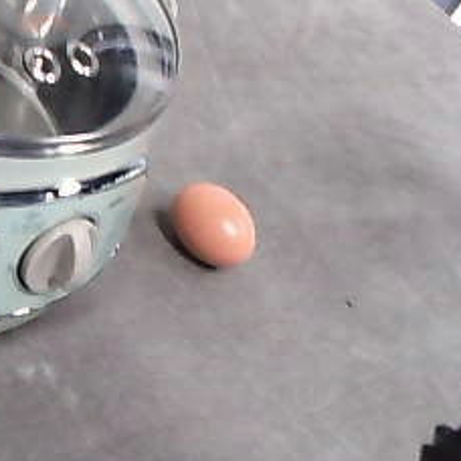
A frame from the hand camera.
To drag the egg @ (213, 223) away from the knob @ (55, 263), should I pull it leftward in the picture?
no

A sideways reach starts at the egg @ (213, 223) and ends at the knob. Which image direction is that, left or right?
left

